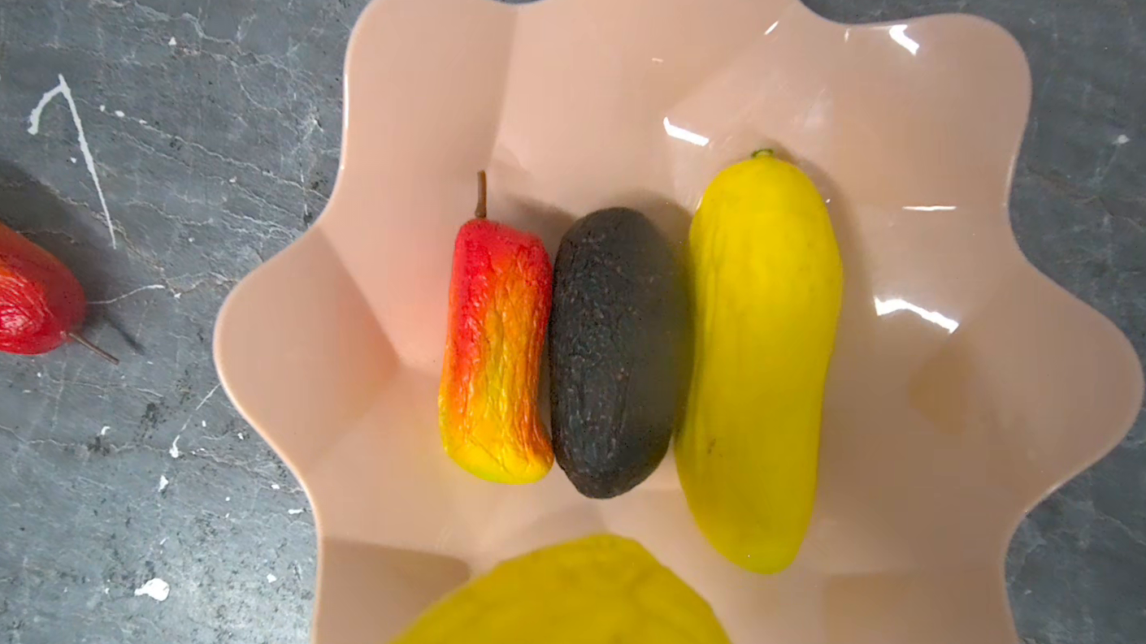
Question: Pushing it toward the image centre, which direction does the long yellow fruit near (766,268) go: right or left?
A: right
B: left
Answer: B

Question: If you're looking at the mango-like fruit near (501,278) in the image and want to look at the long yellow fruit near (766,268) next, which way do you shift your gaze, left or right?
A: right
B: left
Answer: A

